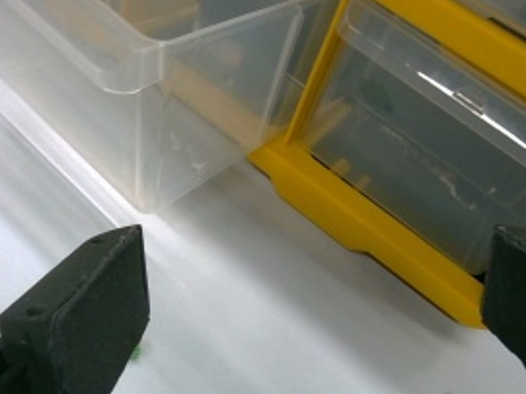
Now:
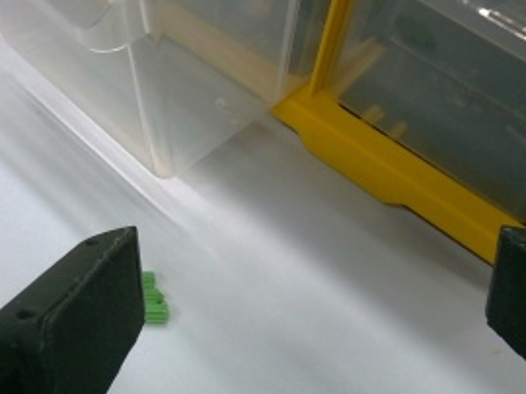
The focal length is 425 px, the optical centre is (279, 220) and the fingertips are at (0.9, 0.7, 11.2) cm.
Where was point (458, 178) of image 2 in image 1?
[415, 230]
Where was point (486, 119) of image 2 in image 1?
[437, 180]
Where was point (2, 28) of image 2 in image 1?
out of view
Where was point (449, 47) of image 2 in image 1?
[404, 111]
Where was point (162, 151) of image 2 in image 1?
[149, 187]
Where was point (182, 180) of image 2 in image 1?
[159, 216]
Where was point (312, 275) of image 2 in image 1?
[282, 315]
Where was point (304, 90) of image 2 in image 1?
[280, 139]
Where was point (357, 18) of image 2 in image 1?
[333, 80]
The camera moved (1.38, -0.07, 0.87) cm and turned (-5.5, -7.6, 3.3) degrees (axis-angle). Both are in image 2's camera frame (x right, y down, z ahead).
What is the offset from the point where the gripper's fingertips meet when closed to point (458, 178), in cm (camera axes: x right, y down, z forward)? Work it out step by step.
Match in image 1: (415, 230)
Lens distortion: small
Without the rotation = (415, 230) rotated by (5.5, 7.6, -3.3) degrees = (480, 179)
Parallax in x = 480 - 458 = 22 px
Pixels from centre = 480 - 279 = 201 px
Depth = (focal length * move right - pixels from centre * move ahead) / parallax = (425 * 1.38 - 201 * 0.87) / 22 = (586.5 - 174.87) / 22 = 411.63 / 22 = 18.7 cm
Right of the camera = (x - centre x) * depth / focal length = (458 - 279) * 18.7 / 425 = 7.9 cm
Down from the camera = (y - centre y) * depth / focal length = (178 - 220) * 18.7 / 425 = -1.8 cm
Offset = (right, down, depth) - fingertips = (7.9, -1.8, 18.7) - (0.9, 0.7, 11.2) = (7.0, -2.5, 7.5) cm
Between the fingers? no
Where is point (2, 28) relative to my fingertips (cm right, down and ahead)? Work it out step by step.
Match in image 1: out of view, so can't triangulate
Depth ~ 18.5 cm
Right of the camera = (x - centre x) * depth / focal length = (2 - 279) * 18.5 / 425 = -12.1 cm
Down from the camera = (y - centre y) * depth / focal length = (28 - 220) * 18.5 / 425 = -8.4 cm
Offset = (right, down, depth) - fingertips = (-12.1, -8.4, 18.5) - (0.9, 0.7, 11.2) = (-13.0, -9.1, 7.3) cm
Between the fingers? no
